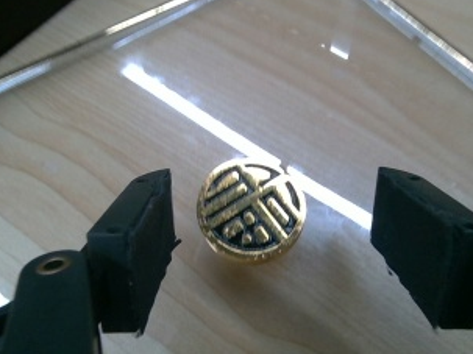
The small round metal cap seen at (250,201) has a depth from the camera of four inches.
